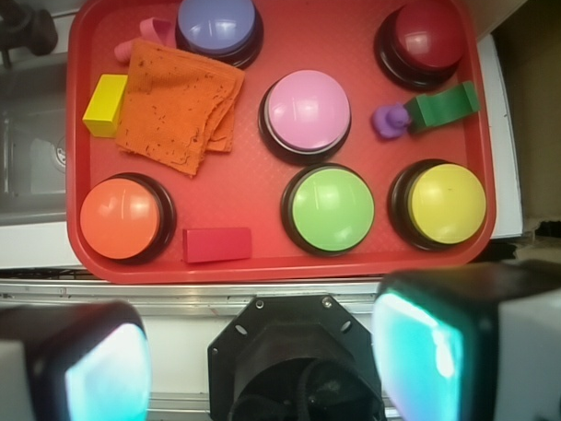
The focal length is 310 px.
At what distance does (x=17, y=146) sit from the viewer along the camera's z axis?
283 mm

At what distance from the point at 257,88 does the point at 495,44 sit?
10.63 inches

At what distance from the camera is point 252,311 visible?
27.2cm

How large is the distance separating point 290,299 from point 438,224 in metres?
0.147

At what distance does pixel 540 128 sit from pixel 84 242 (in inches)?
17.87

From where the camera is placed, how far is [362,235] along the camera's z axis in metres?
0.269

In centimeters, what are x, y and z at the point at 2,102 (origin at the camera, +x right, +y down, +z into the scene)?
(-29.7, -11.6, 28.4)

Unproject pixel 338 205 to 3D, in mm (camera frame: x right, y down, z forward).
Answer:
(50, -4, 265)

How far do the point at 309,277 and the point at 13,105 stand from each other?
1.164ft

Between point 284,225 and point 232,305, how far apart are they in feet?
0.292

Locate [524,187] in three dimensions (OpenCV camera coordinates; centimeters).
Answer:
(25.6, -2.4, 31.1)

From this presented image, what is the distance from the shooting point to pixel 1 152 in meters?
0.282

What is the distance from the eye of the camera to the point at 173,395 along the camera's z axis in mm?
274

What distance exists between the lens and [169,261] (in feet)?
0.914

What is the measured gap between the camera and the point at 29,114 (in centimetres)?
28.5

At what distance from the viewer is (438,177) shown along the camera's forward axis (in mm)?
271

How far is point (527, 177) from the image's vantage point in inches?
12.11

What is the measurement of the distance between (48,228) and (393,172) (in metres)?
0.346
